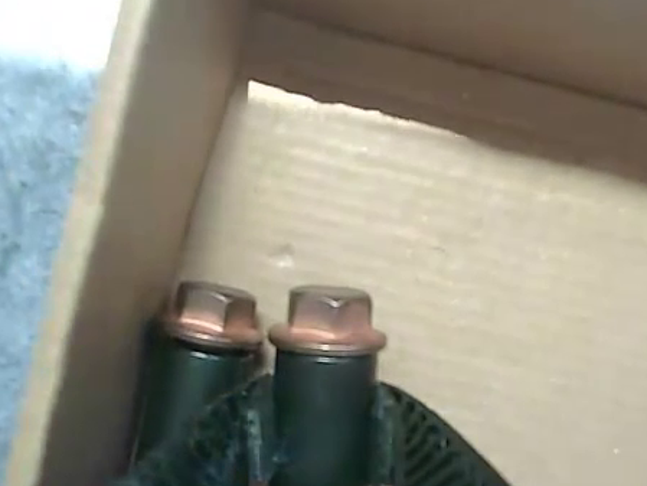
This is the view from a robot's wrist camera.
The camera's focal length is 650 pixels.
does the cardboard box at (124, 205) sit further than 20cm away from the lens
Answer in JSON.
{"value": false}

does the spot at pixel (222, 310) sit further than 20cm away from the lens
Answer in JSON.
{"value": false}

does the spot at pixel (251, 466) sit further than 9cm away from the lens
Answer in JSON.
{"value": true}

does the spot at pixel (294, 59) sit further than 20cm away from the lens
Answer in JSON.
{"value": false}

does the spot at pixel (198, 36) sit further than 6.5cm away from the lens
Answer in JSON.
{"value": true}

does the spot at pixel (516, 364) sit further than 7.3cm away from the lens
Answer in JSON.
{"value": true}

